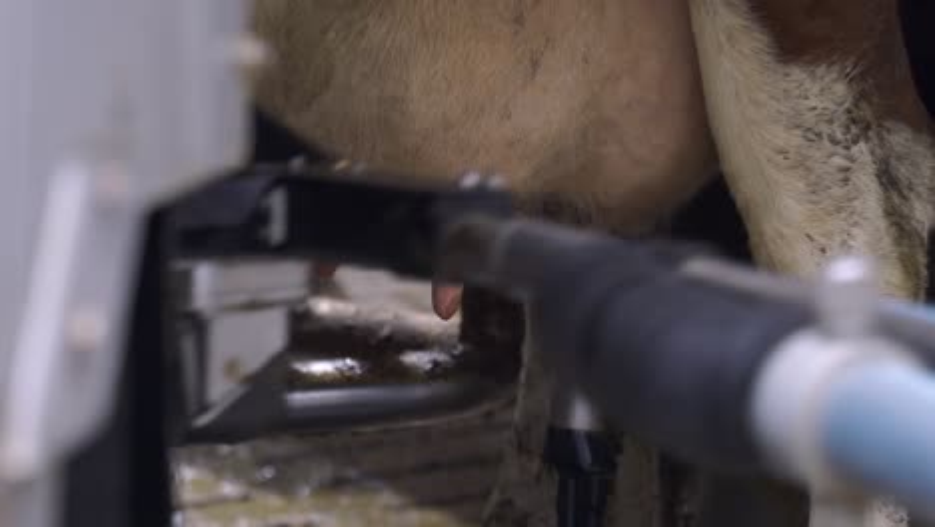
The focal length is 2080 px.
[request] What's the spatial distance between the surface at (x=184, y=48) and the black rubber hose at (x=646, y=338) in meters?
[reply] 0.40
[request] Need depth of the black rubber hose at (x=646, y=338) from the camera. (in meters)
[reply] 1.34
[request] How far is the surface at (x=44, y=438) away from the surface at (x=574, y=332) in meters?
[reply] 0.36
[request] For this image, determine the depth of the surface at (x=574, y=332). (in meters)
[reply] 1.41
[request] Between the surface at (x=184, y=48) and the surface at (x=818, y=416), which is nearer the lens?
[reply] surface at (x=818, y=416)
[request] Is the surface at (x=44, y=438) more than 0.6 meters from where the picture was taken? Return a boolean.
[reply] true
